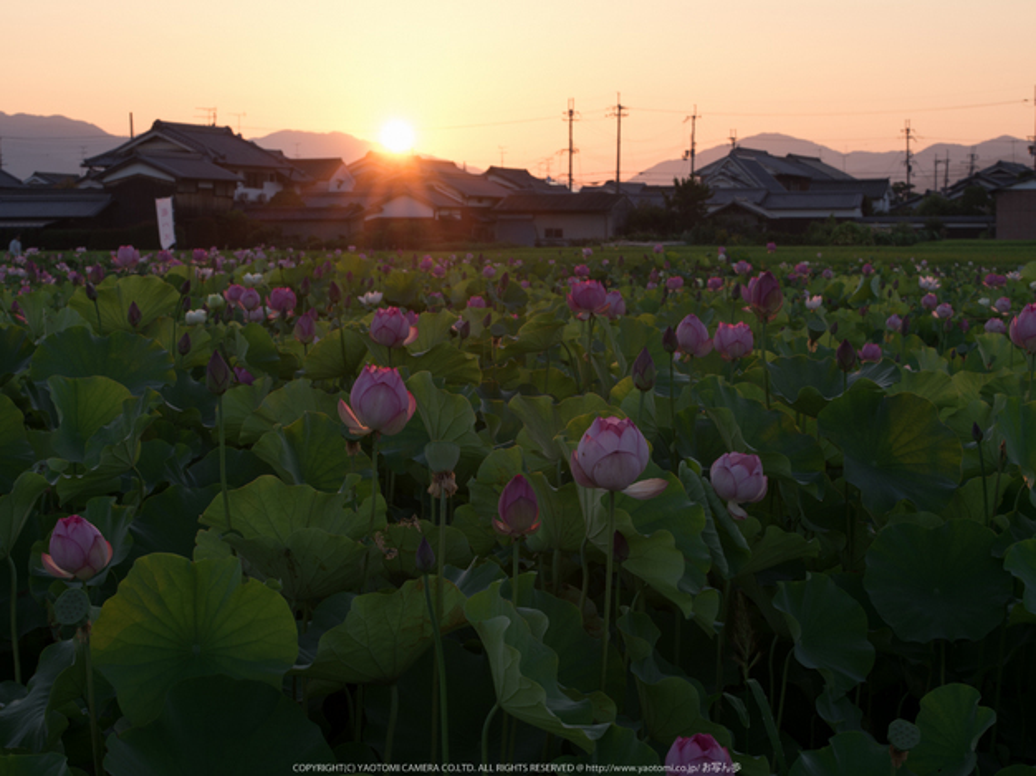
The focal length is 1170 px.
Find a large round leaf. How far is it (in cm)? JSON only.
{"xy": [189, 631], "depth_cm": 236.5}
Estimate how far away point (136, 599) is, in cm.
235.9
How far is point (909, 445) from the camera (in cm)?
247.4
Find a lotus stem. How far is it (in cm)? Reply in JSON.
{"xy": [608, 584], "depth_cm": 237.5}
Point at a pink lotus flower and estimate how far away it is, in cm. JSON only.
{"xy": [614, 459], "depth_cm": 237.1}
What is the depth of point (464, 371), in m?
2.60
